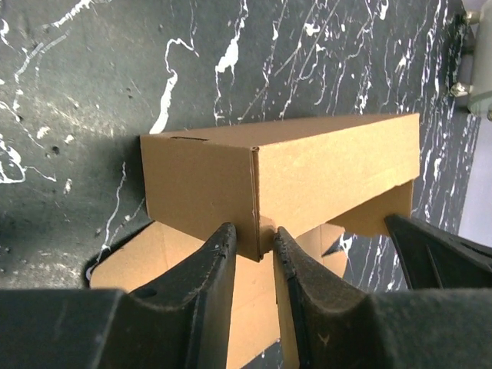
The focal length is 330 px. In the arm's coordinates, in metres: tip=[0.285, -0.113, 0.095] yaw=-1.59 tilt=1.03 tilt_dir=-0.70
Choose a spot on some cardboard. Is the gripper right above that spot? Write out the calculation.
Cardboard: pixel (298, 174)
Going straight down, the gripper lands at: (158, 202)
Gap right in the image ~ 0.017 m
Gap up in the image ~ 0.023 m
Image right, in the arm's axes = (cos(yaw), sin(yaw)) = (cos(-1.59), sin(-1.59)) = (-0.019, -1.000)
Image up, in the arm's axes = (-sin(yaw), cos(yaw)) = (1.000, -0.019)
Move = gap right * image right + gap up * image up = 0.017 * (-0.019, -1.000) + 0.023 * (1.000, -0.019) = (0.023, -0.017) m
Target = tip + move = (0.285, -0.113) + (0.023, -0.017) = (0.308, -0.130) m
Length of the move = sqrt(0.023**2 + (-0.017)**2) = 0.029 m
Lined up (within 0.02 m)? 0.029 >= 0.02, so no
